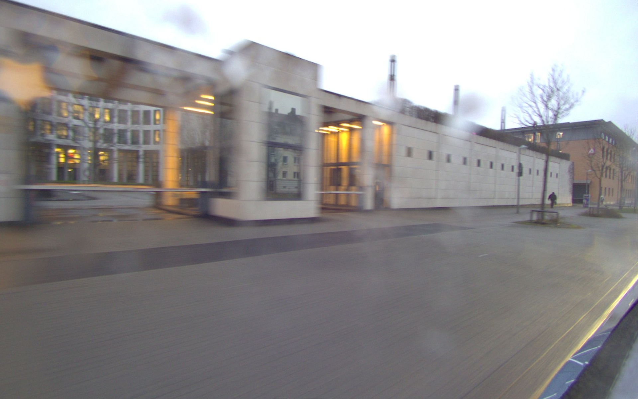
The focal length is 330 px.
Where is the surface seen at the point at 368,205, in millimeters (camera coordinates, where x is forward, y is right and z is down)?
(17653, 2886, 492)

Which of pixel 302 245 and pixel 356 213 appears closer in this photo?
pixel 302 245

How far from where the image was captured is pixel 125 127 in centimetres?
6232

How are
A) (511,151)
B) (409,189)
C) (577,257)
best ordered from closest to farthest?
1. (577,257)
2. (409,189)
3. (511,151)

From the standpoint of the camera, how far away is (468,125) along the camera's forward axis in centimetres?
2545

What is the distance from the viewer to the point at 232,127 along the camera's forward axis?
10.5 meters

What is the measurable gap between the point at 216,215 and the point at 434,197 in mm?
15155

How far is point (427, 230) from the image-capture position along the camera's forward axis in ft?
36.1

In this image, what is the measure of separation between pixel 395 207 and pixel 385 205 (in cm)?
62

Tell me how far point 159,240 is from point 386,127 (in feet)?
49.9

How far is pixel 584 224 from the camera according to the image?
1596cm

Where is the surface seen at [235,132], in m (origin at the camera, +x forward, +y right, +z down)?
(10.39, -2.51, -1.93)

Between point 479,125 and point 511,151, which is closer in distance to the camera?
point 479,125

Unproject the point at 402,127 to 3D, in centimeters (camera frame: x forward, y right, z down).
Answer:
(1935, 516, -386)

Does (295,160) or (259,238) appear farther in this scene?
(295,160)

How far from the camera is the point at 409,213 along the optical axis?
1684cm

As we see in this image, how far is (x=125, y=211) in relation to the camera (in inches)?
552

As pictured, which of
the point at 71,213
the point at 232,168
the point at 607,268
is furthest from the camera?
the point at 71,213

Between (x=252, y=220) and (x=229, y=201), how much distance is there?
4.19 ft

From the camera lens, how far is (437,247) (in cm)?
796

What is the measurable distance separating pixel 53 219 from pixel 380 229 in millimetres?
10164

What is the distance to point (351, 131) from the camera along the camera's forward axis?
2171cm

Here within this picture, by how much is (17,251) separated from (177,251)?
266 centimetres
